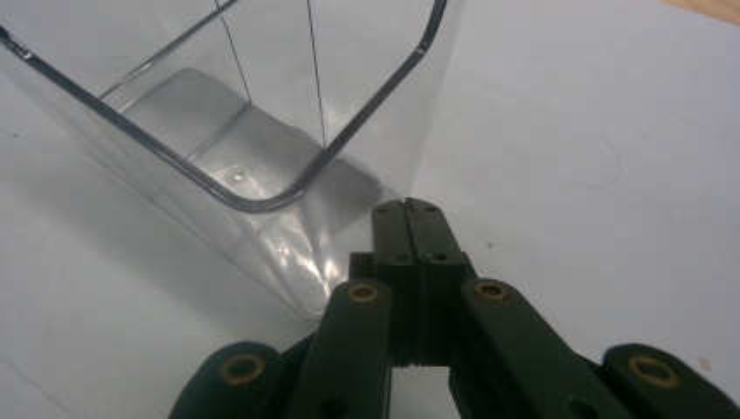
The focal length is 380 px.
Could you estimate how far the spot at pixel 424,105 is from the camera? Give it in cm.
17.5
which one closer to camera, the spot at pixel 538,285 or the spot at pixel 328,334?
spot at pixel 328,334
The spot at pixel 379,320 is how far from the camera? Give it in cm.
6.4
Guess how far the spot at pixel 290,164 is from the lens. Give it in cm.
16.0
What is the distance between the camera and the spot at pixel 548,34? Give it in cm.
19.8
Check whether the distance from the camera to the spot at pixel 213,262 is below 19 cm.
Yep.
